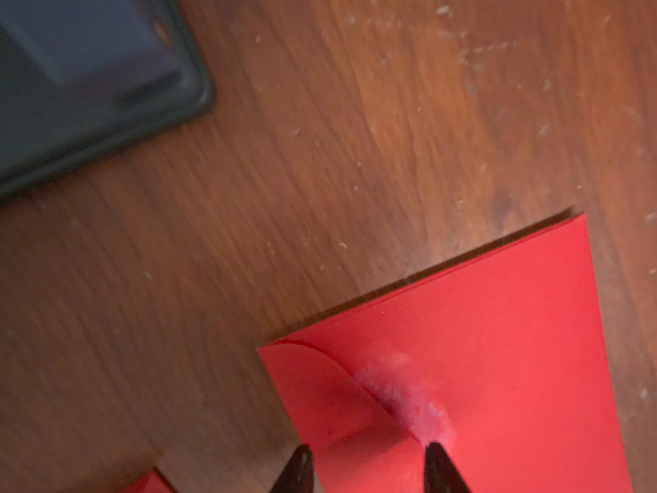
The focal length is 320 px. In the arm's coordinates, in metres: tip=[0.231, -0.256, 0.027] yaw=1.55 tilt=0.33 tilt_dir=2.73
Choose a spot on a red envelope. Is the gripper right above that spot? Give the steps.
Red envelope: at (469, 362)
Where the gripper would land: (368, 436)
Offset right in the image ≈ 0.035 m
Offset up in the image ≈ 0.021 m
Image right, in the arm's axes = (cos(yaw), sin(yaw)) = (cos(1.55), sin(1.55)) = (0.021, 1.000)
Image up, in the arm's axes = (-sin(yaw), cos(yaw)) = (-1.000, 0.021)
Move = offset right × image right + offset up × image up = 0.035 × (0.021, 1.000) + 0.021 × (-1.000, 0.021) = (-0.020, 0.035) m
Goal = tip + move = (0.231, -0.256) + (-0.020, 0.035) = (0.211, -0.221) m
Distance to move = √((-0.020)² + 0.035²) = 0.040 m
Lined up (within 0.02 m)? 0.040 ≥ 0.02, so no
